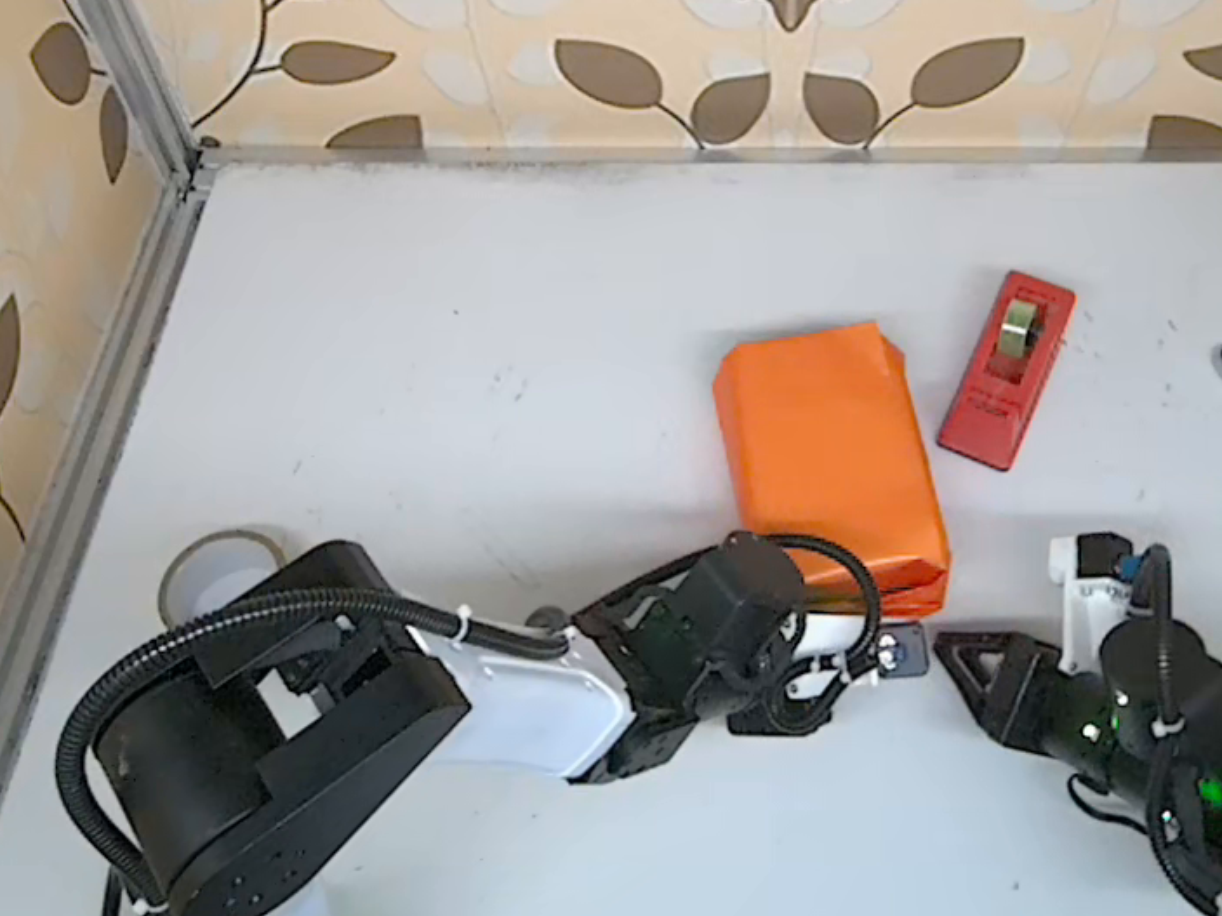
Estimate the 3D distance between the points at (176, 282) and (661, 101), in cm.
47.2
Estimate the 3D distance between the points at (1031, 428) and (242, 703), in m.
0.701
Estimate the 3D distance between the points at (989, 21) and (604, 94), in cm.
36.2
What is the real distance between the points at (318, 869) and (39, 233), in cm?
73.0
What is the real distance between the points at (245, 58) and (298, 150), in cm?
10.8
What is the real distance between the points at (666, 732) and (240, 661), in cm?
26.5
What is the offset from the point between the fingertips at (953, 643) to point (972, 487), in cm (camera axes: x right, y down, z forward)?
3.9, -8.9, 12.5
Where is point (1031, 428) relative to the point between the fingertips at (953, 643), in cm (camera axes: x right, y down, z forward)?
9.2, -13.4, 14.9
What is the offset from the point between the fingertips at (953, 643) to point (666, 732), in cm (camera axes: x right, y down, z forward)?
-19.3, -1.1, -20.8
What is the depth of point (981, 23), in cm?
114.4
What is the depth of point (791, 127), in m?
1.240
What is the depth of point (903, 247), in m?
1.196
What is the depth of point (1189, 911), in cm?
68.2
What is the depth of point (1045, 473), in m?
1.011
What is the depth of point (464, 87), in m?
1.202
